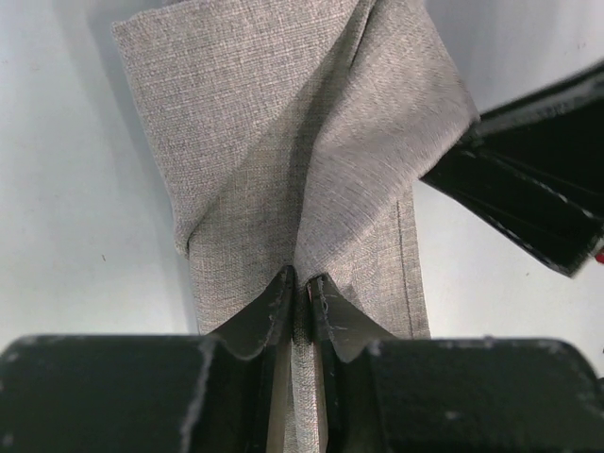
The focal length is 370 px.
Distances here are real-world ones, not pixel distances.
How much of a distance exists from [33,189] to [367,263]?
5.37 inches

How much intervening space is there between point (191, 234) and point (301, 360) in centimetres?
6.3

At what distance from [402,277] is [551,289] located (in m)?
0.166

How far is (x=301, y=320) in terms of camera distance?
0.129 meters

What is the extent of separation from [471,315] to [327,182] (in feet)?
0.569

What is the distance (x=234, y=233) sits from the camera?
0.146 metres

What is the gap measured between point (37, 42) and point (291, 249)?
112 millimetres

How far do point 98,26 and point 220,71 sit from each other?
4.7 cm

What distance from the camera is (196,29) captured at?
0.359 feet

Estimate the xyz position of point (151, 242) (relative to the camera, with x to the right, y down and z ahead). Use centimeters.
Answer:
(-6.0, 0.8, 14.7)

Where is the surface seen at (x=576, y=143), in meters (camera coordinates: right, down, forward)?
(0.092, -0.026, 0.121)

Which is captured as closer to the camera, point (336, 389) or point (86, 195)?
point (336, 389)

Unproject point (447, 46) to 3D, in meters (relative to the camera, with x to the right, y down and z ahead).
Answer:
(0.069, -0.082, 0.171)

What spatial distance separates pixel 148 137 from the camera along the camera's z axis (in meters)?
0.119

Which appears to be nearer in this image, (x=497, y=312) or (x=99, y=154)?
(x=99, y=154)

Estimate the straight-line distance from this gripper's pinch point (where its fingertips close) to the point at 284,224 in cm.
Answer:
1.8

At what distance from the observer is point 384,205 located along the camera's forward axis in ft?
0.408

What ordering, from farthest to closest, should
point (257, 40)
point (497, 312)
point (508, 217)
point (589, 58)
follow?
point (497, 312), point (589, 58), point (508, 217), point (257, 40)

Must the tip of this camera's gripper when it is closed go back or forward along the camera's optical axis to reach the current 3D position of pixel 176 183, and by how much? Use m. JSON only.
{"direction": "back", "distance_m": 0.026}

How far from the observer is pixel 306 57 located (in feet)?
0.396

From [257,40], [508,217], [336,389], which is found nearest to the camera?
[336,389]

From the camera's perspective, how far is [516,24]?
7.43 inches

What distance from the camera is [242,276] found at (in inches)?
5.97

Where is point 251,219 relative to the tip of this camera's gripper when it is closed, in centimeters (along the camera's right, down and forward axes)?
(-1.8, -1.9, -0.3)

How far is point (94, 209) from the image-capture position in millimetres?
136

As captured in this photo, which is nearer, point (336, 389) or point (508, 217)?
point (336, 389)

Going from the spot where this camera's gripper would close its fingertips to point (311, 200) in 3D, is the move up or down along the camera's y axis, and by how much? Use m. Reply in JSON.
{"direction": "up", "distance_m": 0.026}
